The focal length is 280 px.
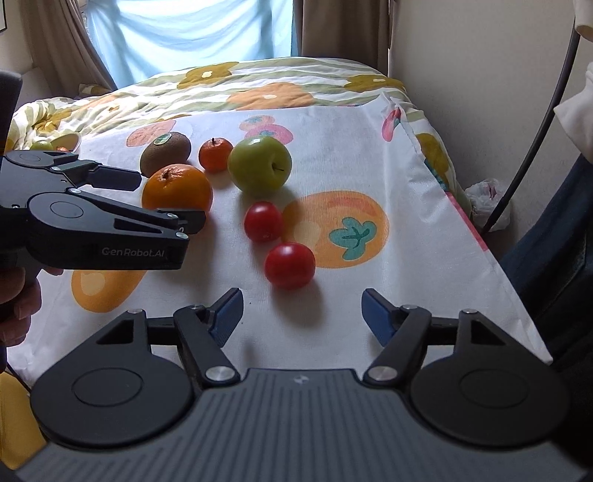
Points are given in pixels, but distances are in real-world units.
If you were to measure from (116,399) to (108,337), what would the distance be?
3.3cm

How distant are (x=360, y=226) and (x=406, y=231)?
44mm

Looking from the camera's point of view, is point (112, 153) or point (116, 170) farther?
point (112, 153)

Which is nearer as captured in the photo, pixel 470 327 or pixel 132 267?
pixel 470 327

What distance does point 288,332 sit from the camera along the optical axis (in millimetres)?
161

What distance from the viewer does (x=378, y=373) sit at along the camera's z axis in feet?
0.189

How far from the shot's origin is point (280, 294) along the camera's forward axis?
7.03 inches

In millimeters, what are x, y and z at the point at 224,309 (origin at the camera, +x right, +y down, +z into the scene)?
(-30, 32, 106)

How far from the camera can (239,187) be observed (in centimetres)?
23.2

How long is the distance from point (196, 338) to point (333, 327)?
0.349 feet

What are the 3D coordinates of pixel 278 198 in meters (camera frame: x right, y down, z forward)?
(-0.019, -0.027, 0.241)

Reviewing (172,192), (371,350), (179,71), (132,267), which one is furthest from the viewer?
(179,71)

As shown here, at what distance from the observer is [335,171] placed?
0.872 feet

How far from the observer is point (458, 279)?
0.430 feet

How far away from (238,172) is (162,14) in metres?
1.628

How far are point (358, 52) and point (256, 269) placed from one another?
1.469 metres

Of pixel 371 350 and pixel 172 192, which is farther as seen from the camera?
pixel 172 192

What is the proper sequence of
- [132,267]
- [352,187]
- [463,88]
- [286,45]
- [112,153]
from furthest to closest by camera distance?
[286,45]
[463,88]
[112,153]
[352,187]
[132,267]

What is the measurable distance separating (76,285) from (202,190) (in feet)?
0.478

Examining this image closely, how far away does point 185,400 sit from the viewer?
0.148ft

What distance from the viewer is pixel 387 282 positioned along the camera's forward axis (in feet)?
0.588

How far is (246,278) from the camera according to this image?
0.188 meters

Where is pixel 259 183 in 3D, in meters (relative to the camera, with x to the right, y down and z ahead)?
(-0.032, -0.037, 0.221)
